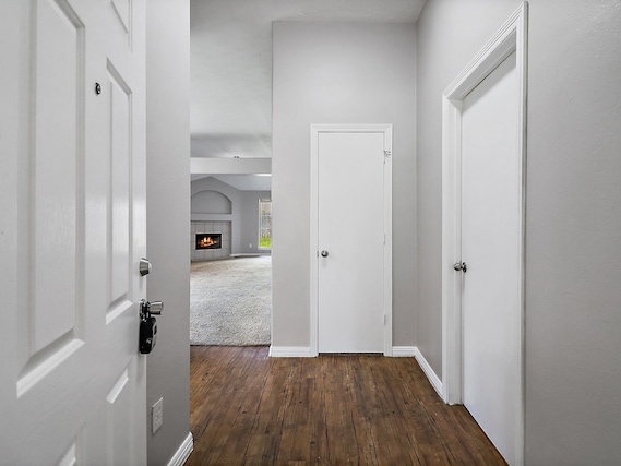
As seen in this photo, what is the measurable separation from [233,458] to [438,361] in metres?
1.43

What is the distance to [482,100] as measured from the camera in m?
1.86

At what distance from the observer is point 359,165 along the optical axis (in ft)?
9.68

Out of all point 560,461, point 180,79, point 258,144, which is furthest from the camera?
point 258,144

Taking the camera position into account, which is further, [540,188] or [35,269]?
[540,188]

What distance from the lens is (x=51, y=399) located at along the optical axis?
51cm

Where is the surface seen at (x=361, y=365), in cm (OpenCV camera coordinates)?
(41, 106, 274)

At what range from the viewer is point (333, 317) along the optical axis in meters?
2.97

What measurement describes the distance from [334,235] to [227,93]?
2869 millimetres

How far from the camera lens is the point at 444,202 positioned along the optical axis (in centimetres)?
220

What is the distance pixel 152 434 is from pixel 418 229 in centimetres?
229

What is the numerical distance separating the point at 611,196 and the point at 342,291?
2205 millimetres

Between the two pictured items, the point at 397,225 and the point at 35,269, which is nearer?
the point at 35,269

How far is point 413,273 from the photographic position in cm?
293

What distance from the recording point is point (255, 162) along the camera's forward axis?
7.92m

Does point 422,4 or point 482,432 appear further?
point 422,4

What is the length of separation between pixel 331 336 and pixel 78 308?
8.34 feet

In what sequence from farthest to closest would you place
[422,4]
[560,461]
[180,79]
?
[422,4] > [180,79] > [560,461]

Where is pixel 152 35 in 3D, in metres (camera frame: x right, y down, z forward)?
(-0.60, -0.76, 1.35)

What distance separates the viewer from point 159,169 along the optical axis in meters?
1.39

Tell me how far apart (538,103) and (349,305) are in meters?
2.10

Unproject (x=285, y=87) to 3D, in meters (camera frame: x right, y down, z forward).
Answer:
(-0.21, -1.24, 2.95)

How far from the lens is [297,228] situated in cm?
297
